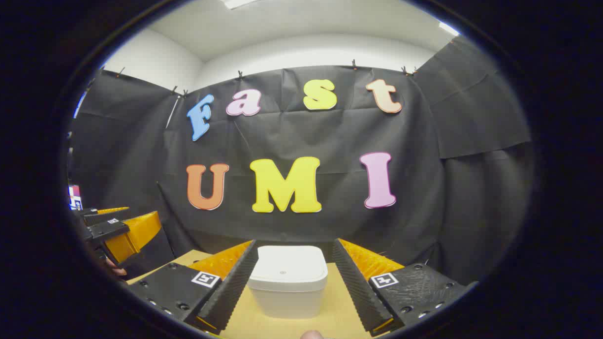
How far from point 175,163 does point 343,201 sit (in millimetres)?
1027

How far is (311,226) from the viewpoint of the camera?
702 millimetres

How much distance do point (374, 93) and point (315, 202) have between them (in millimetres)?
774

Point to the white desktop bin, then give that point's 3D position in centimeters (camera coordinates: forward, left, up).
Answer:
(288,282), at (24.8, 2.3, -25.5)

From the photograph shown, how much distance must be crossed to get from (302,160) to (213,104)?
77.2 cm

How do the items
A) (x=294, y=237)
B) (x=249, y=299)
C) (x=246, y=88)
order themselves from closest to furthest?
(x=249, y=299)
(x=294, y=237)
(x=246, y=88)

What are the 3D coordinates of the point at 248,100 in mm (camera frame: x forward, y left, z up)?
(869, 314, 486)

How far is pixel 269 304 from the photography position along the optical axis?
0.230m

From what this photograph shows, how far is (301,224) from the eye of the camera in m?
0.708

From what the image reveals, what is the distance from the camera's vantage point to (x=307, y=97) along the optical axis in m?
0.837

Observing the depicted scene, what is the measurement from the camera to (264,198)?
74.1 cm

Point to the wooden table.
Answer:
(335, 311)

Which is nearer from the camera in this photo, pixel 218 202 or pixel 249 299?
pixel 249 299

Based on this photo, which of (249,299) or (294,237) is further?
(294,237)

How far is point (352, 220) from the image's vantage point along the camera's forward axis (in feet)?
2.270

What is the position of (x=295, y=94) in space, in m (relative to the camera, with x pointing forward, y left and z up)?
(0.846, 0.031, 0.495)

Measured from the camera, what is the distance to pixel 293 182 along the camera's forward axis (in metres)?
0.744

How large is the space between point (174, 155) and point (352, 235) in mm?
1189

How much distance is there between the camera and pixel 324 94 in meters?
0.831
